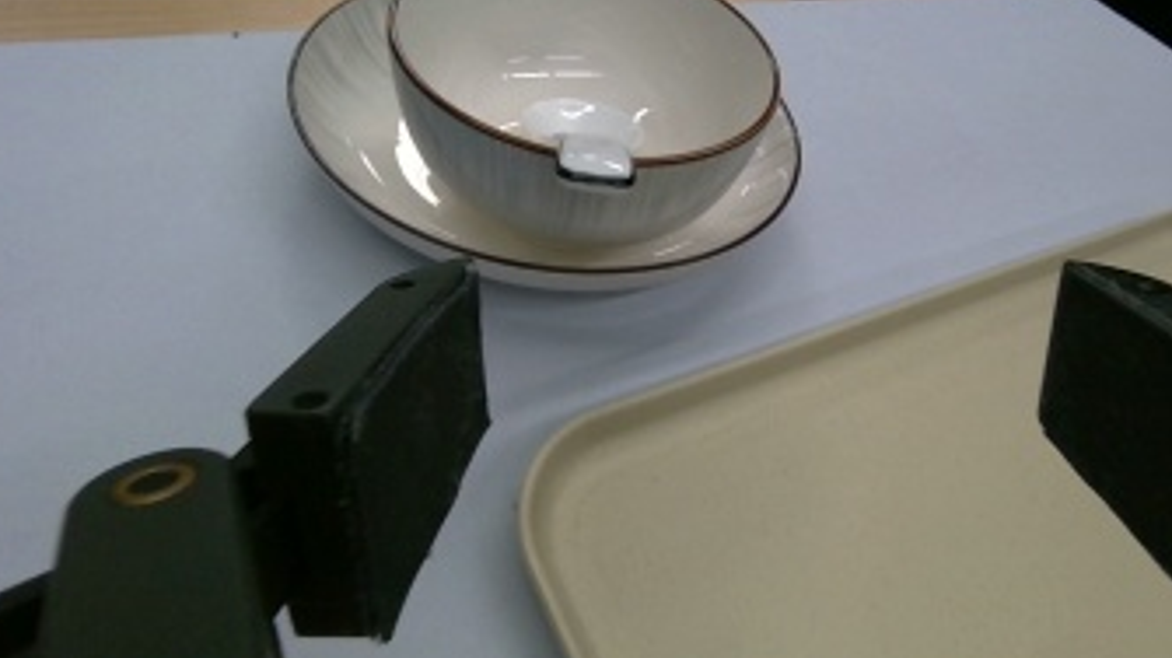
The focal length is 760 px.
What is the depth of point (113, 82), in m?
0.27
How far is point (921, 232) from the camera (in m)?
0.33
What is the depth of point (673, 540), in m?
0.20
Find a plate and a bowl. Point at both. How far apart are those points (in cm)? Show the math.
Plate: pixel (341, 92), depth ≈ 26.1 cm
Bowl: pixel (589, 85), depth ≈ 28.0 cm
Gap across the image ≈ 8.4 cm
Depth gap = 28.0 - 26.1 = 1.9 cm
Distance = sqrt(gap across the image^2 + depth gap^2) = sqrt(8.4^2 + 1.9^2) = 8.6 cm
